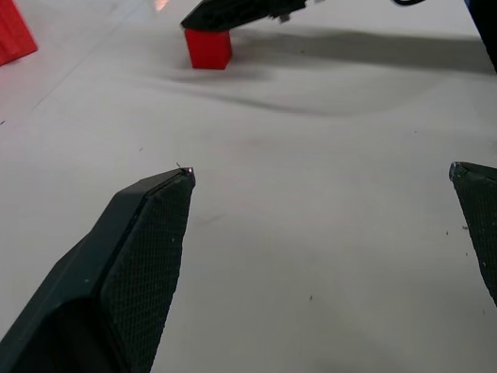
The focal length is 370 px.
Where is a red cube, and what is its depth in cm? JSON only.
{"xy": [207, 48], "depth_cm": 32.1}
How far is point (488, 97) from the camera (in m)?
0.289
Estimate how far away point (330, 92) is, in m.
0.302
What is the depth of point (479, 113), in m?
0.277
